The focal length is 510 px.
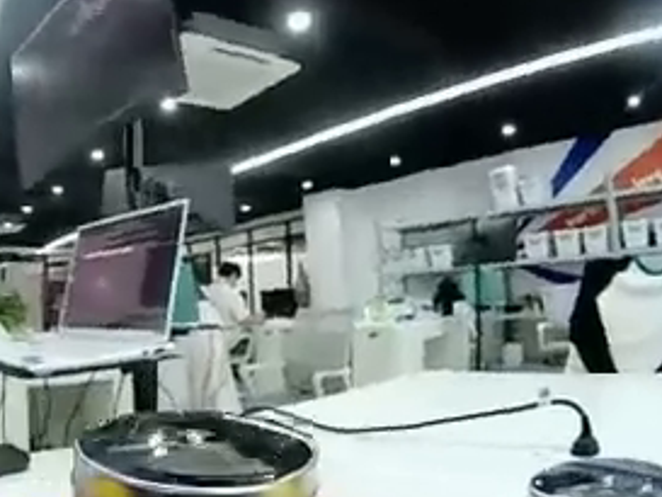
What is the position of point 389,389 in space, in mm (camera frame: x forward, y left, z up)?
(1028, -128, -283)

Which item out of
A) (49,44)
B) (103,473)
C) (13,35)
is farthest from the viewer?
(13,35)

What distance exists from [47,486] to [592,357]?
1178 mm

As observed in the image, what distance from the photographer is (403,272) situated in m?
5.745

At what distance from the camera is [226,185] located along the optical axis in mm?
2180

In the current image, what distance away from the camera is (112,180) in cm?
212.1

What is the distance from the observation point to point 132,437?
0.091m

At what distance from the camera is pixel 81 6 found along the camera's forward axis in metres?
0.808

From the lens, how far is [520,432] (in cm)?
62.5

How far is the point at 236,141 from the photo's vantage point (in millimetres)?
5326

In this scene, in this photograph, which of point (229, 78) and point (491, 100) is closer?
point (229, 78)

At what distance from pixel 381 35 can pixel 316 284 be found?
9.735 ft

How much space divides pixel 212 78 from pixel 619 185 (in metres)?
4.029

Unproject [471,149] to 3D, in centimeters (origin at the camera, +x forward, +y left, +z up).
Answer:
(565.1, -164.3, 112.0)

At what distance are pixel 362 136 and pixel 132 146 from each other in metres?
4.806

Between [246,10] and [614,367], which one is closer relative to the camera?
[614,367]

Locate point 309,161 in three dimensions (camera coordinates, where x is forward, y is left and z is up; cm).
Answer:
(578.1, 22.7, 98.6)

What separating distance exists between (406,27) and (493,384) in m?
3.254

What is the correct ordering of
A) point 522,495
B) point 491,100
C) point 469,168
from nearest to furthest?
point 522,495, point 491,100, point 469,168

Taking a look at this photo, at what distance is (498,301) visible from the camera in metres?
4.126

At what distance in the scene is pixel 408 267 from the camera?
5724 mm

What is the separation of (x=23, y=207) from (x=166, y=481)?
6.007 meters

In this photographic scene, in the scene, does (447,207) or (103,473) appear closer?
(103,473)
